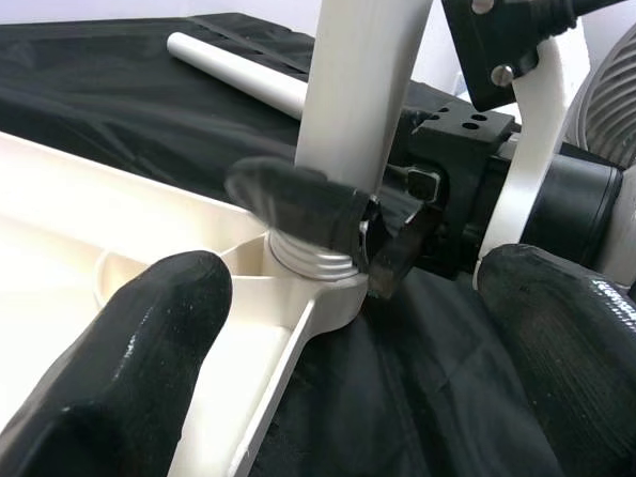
closer one (the point at (252, 344), the point at (357, 5)) = The point at (357, 5).
